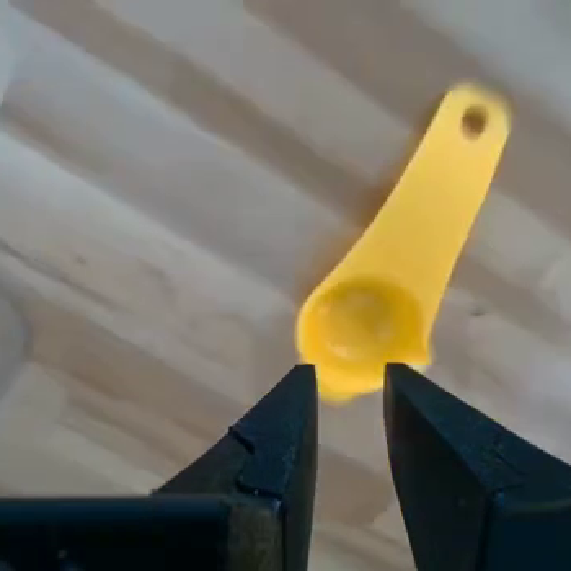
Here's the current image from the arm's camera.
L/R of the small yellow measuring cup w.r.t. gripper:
right
